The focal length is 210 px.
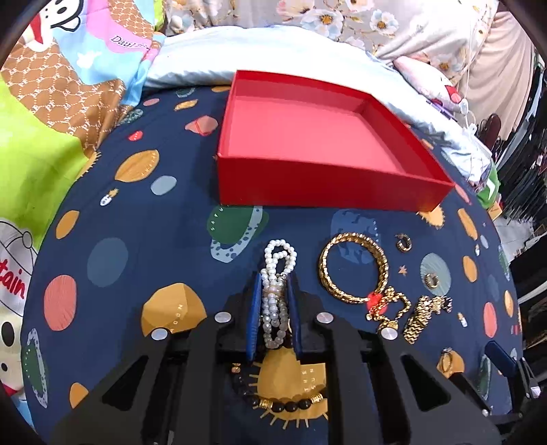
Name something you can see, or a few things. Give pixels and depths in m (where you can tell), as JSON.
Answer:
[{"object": "white pearl bracelet", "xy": [276, 274]}, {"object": "cartoon-print blanket", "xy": [51, 113]}, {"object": "empty red box", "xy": [318, 150], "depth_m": 0.230}, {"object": "gold chain bracelet", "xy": [354, 268]}]

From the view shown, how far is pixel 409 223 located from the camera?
18.9 cm

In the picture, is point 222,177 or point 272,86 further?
point 272,86

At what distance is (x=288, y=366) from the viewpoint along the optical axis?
0.348 feet

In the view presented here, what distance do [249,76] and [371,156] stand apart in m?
0.218

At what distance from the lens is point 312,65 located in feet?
1.280

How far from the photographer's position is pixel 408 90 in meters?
0.619

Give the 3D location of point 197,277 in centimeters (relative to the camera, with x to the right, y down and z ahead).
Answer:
(-5.0, 3.6, 12.9)

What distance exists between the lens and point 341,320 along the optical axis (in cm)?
7.2

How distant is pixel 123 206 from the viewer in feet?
0.490

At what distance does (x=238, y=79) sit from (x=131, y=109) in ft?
0.620

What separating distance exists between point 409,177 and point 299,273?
0.123 meters

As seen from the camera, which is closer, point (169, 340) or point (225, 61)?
point (169, 340)

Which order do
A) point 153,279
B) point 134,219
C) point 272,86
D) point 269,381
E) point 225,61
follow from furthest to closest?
point 225,61 > point 272,86 > point 134,219 > point 153,279 > point 269,381

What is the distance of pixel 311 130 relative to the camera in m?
0.257

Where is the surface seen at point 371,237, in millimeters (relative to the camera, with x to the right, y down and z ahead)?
(85, 13, 169)

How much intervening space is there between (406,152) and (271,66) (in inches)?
11.38

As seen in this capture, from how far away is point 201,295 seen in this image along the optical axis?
12.3 centimetres
